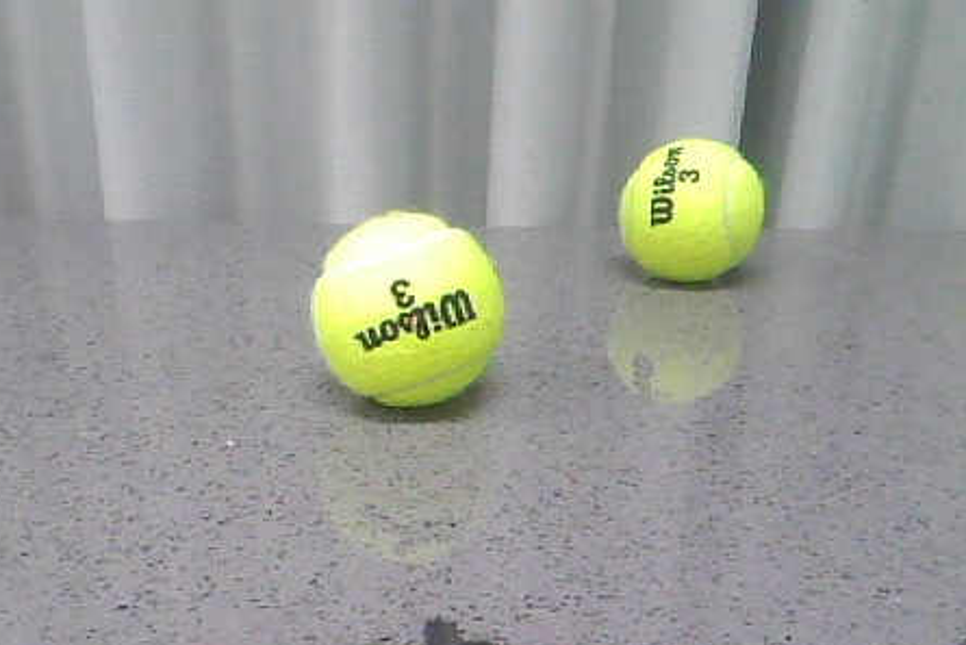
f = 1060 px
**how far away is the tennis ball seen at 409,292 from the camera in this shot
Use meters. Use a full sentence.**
From the lens, the tennis ball seen at 409,292 is about 0.351 meters away.

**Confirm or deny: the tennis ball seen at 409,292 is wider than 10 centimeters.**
no

